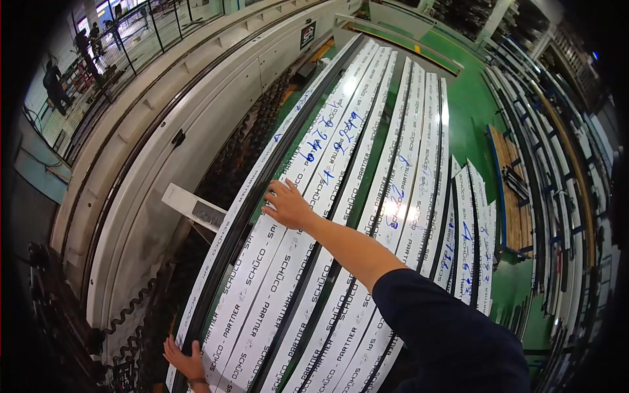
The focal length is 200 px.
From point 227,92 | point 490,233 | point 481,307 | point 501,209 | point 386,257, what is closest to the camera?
point 386,257

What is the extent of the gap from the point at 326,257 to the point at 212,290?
349mm

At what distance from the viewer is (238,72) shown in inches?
37.94

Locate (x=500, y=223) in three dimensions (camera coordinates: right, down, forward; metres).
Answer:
(2.135, 0.292, 1.653)

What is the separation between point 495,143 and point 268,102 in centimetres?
300.9

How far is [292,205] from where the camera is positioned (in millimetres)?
538

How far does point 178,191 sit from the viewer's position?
0.64m

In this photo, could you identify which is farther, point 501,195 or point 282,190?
point 501,195

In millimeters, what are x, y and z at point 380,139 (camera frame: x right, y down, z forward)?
(239, -234, 751)

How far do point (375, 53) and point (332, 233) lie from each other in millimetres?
1298

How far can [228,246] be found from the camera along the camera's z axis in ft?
1.75

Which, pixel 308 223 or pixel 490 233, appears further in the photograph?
pixel 490 233

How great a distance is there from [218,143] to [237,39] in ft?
4.03

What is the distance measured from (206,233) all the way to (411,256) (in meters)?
0.94

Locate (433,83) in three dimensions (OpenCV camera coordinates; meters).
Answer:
(0.768, -0.780, 1.044)

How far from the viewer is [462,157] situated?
222.2 cm

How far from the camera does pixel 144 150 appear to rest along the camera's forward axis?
1.962 feet

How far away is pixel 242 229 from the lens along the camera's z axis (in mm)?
577

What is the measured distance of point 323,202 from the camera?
620mm

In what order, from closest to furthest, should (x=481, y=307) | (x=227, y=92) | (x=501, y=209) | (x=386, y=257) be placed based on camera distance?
(x=386, y=257) < (x=481, y=307) < (x=227, y=92) < (x=501, y=209)

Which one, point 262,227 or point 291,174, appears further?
point 291,174

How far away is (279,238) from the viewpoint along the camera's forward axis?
22.17 inches

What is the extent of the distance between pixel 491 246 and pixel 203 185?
1.65 meters
